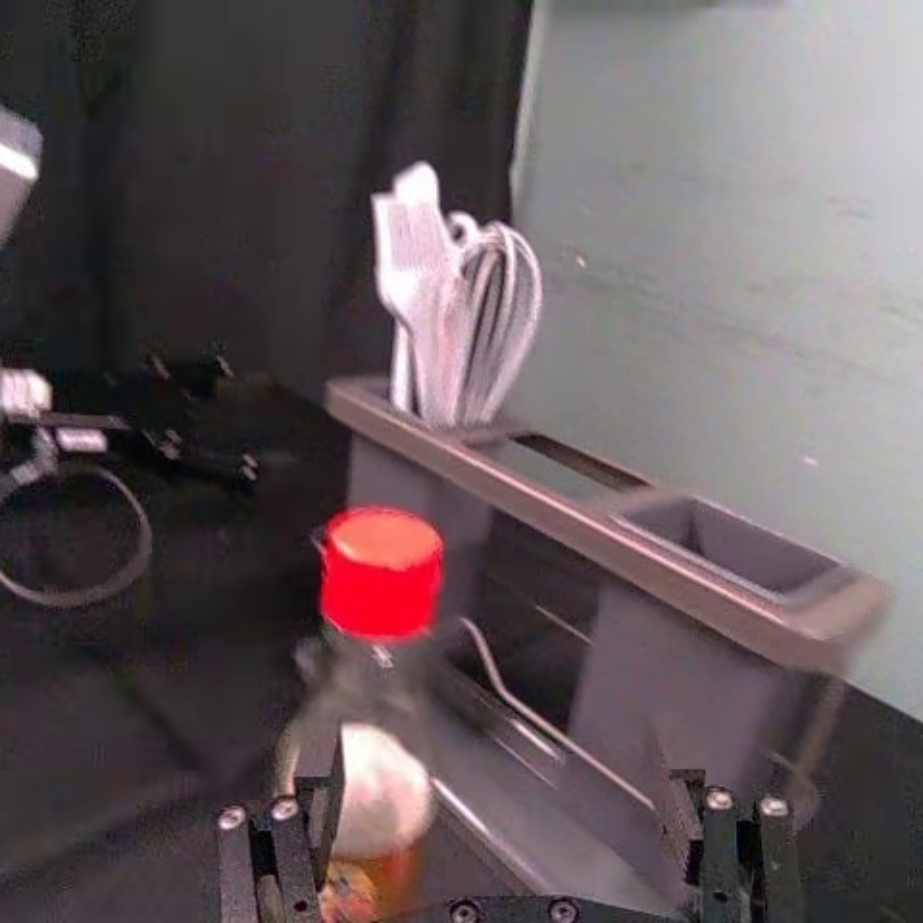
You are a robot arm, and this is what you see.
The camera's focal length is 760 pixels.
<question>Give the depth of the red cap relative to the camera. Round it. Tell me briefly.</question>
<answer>Looks like 18cm.</answer>
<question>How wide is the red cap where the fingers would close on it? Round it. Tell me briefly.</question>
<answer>About 3cm.</answer>
